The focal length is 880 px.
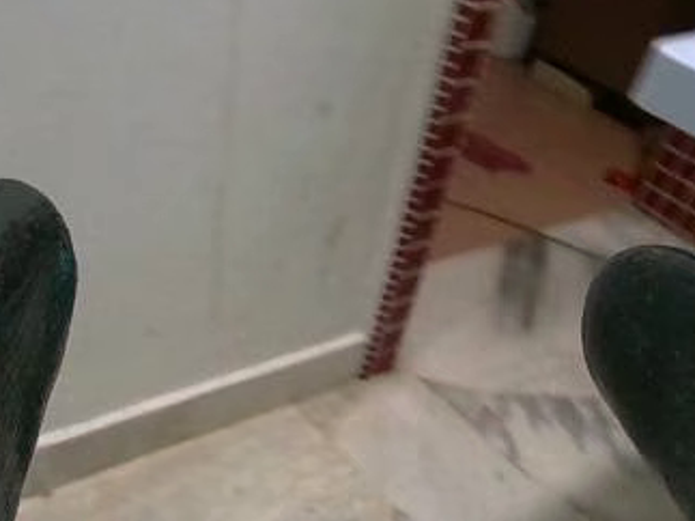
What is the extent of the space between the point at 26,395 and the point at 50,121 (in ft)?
2.651

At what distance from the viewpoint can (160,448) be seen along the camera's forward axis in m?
1.182

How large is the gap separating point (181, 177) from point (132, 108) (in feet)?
0.361

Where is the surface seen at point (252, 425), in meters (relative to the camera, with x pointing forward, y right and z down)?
(1.257, -0.139, 0.233)

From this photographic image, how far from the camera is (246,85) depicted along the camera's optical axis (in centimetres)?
94.7

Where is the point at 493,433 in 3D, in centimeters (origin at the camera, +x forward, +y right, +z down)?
(134.5, 21.4, 25.7)

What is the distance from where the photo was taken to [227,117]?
3.132 ft

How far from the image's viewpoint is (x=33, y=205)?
9.2 cm

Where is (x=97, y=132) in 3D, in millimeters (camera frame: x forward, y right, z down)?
(870, -256, -131)

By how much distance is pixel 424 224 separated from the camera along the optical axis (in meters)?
1.245

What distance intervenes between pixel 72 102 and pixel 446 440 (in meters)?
0.755

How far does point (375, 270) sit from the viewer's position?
1.276 metres

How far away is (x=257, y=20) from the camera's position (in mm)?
912

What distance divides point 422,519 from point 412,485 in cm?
5.6

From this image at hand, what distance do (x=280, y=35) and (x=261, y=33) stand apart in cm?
2.6

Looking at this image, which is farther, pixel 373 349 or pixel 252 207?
pixel 373 349

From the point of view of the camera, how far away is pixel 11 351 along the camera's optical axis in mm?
78

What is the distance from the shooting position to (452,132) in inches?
45.94

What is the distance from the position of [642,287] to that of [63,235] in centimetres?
6.5
